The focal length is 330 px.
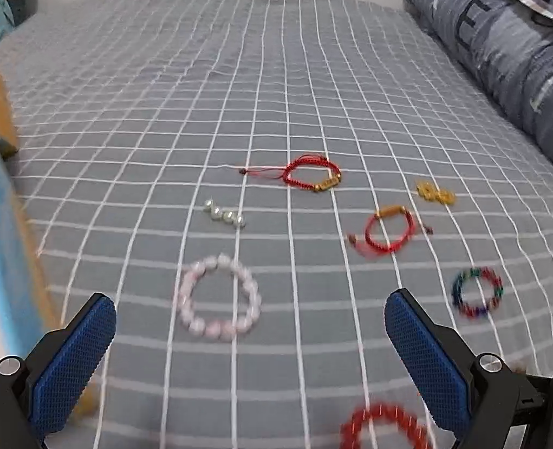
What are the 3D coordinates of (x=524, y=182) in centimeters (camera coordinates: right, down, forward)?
(40.4, -6.1, 42.7)

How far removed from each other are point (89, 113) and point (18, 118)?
16.5cm

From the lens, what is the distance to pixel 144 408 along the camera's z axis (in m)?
0.200

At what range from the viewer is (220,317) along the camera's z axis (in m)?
0.258

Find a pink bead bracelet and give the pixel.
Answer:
(220,298)

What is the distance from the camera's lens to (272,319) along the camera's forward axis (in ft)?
0.858

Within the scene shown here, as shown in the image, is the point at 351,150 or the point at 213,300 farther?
the point at 351,150

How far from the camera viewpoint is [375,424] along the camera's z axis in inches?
8.22

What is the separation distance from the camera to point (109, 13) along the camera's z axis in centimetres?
79.7

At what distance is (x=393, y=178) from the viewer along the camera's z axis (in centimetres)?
40.3

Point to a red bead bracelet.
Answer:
(385,447)

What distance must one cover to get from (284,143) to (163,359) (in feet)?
1.023

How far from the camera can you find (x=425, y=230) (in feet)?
1.117

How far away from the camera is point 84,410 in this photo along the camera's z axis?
18.9cm

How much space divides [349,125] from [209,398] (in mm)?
427

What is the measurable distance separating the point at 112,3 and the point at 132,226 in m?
0.996

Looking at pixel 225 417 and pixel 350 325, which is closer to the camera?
pixel 225 417

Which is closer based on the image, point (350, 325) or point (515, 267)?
point (350, 325)

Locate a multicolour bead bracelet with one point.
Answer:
(476, 292)

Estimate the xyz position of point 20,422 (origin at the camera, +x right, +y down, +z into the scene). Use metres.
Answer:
(-0.051, 0.042, 0.044)
